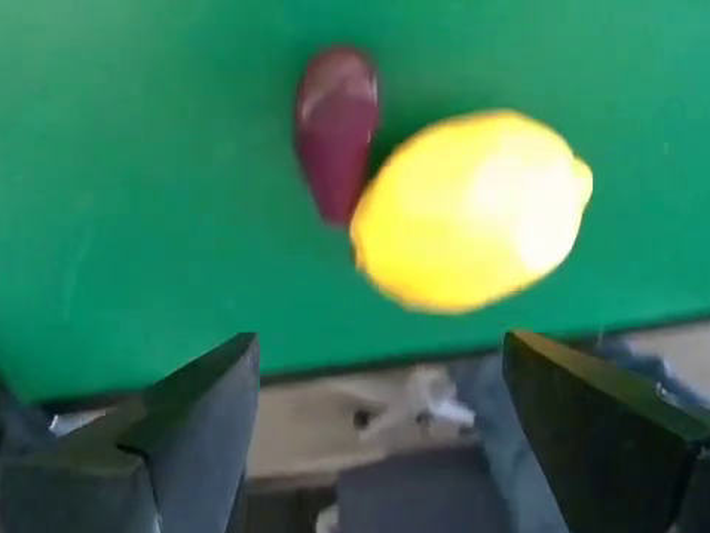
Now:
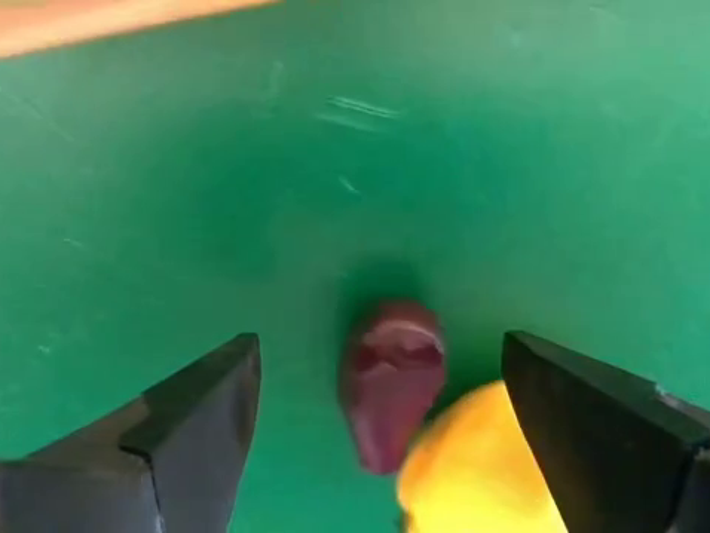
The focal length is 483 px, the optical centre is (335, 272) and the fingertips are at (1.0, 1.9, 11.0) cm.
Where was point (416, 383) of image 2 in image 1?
[357, 118]
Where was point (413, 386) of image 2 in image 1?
[354, 121]
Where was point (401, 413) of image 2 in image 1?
[346, 148]
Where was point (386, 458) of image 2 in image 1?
[339, 201]
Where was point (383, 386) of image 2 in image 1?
[324, 124]
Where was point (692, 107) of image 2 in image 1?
out of view
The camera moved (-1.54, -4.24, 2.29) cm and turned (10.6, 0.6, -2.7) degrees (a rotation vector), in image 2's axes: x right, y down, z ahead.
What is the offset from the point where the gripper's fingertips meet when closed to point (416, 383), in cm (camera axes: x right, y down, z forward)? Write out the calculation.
Match in image 1: (357, 118)
Lens distortion: small
Without the rotation = (357, 118) rotated by (-10.6, -0.6, 2.7) degrees = (356, 213)
Parallax in y = 213 − 383 = -170 px
Pixels from centre = 213 − 272 = -59 px
Depth = (focal length × move down − pixels from centre × move ahead) / parallax = (483 × (-4.24) − (-59) × 2.29) / (-170) = (-2047.92 − (-135.11)) / (-170) = -1912.81 / (-170) = 11.3 cm
Right of the camera = (x − centre x) × depth / focal length = (416 − 335) × 11.3 / 483 = 1.9 cm
Down from the camera = (y − centre y) × depth / focal length = (383 − 272) × 11.3 / 483 = 2.6 cm
Offset = (right, down, depth) − fingertips = (1.9, 2.6, 11.3) − (1.0, 1.9, 11.0) = (0.9, 0.7, 0.3) cm
If I closed now, would that point be between the fingertips? yes
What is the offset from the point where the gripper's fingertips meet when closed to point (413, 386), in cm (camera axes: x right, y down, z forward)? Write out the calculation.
Match in image 1: (354, 121)
Lens distortion: small
Without the rotation = (354, 121) rotated by (-10.6, -0.6, 2.7) degrees = (353, 216)
Parallax in y = 216 − 386 = -170 px
Pixels from centre = 216 − 272 = -56 px
Depth = (focal length × move down − pixels from centre × move ahead) / parallax = (483 × (-4.24) − (-56) × 2.29) / (-170) = (-2047.92 − (-128.24)) / (-170) = -1919.68 / (-170) = 11.3 cm
Right of the camera = (x − centre x) × depth / focal length = (413 − 335) × 11.3 / 483 = 1.8 cm
Down from the camera = (y − centre y) × depth / focal length = (386 − 272) × 11.3 / 483 = 2.7 cm
Offset = (right, down, depth) − fingertips = (1.8, 2.7, 11.3) − (1.0, 1.9, 11.0) = (0.8, 0.8, 0.3) cm
If I closed now, would that point be between the fingertips? yes
